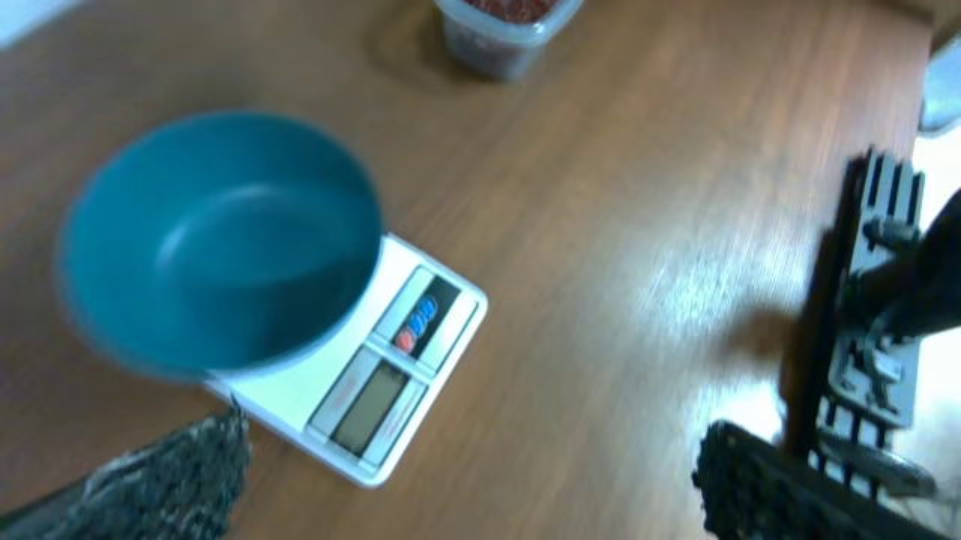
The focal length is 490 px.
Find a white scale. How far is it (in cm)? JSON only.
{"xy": [346, 398], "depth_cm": 32.3}
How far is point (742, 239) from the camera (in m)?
0.457
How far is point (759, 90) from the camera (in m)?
0.550
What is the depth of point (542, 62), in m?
0.514
